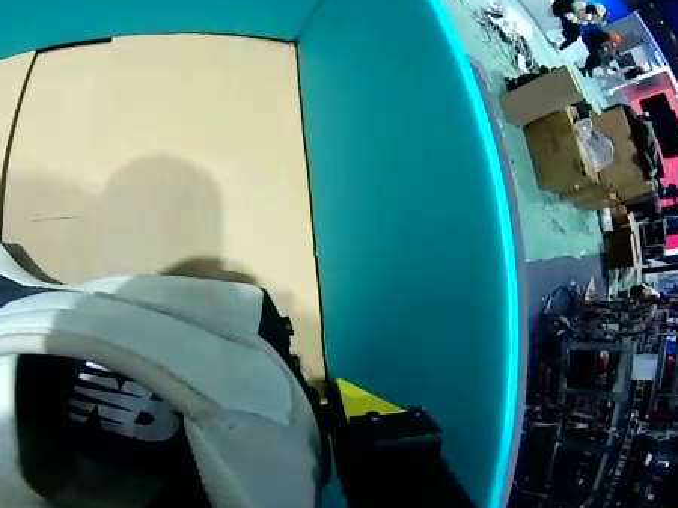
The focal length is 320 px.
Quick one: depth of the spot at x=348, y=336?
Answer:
around 16.9 centimeters
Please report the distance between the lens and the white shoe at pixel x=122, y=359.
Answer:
around 6.1 centimeters
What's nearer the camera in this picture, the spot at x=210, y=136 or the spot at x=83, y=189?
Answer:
the spot at x=83, y=189
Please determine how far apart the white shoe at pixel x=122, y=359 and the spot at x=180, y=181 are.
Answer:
around 13.5 centimeters
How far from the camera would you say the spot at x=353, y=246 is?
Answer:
around 16.2 centimeters
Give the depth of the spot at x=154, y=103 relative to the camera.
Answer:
around 16.4 centimeters
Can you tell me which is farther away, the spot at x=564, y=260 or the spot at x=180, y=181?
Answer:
the spot at x=564, y=260
